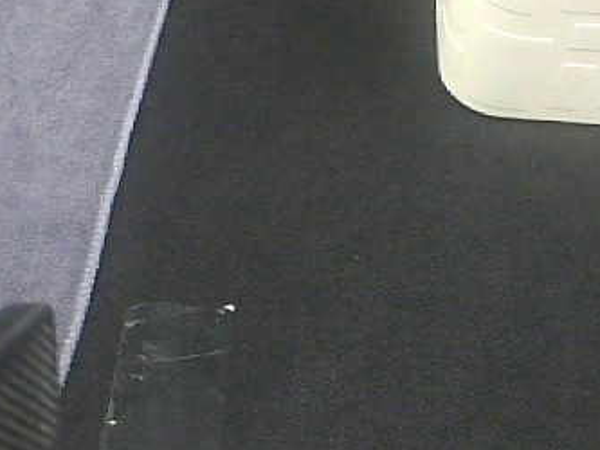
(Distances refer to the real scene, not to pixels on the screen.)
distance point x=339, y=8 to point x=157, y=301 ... 20.5cm.
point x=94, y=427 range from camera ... 36.1cm.
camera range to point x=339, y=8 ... 49.8cm.
